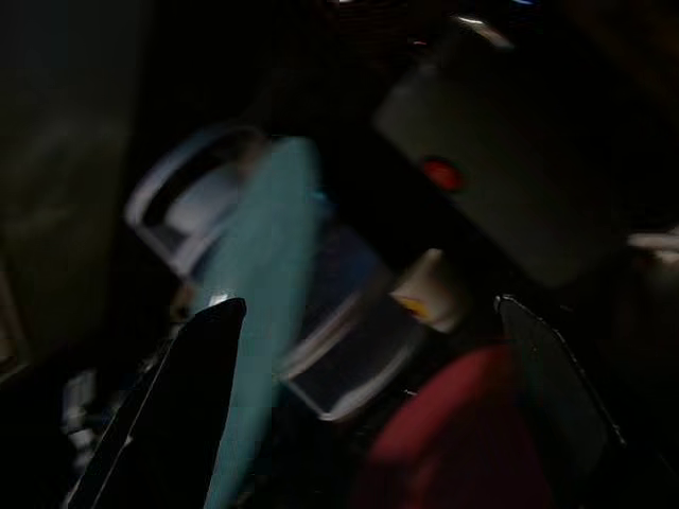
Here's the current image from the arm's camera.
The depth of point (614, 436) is 6.5 cm.
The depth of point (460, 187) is 38.7 cm.
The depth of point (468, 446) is 31.7 cm.
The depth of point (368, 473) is 36.8 cm.
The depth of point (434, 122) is 37.4 cm.
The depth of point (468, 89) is 37.3 cm.
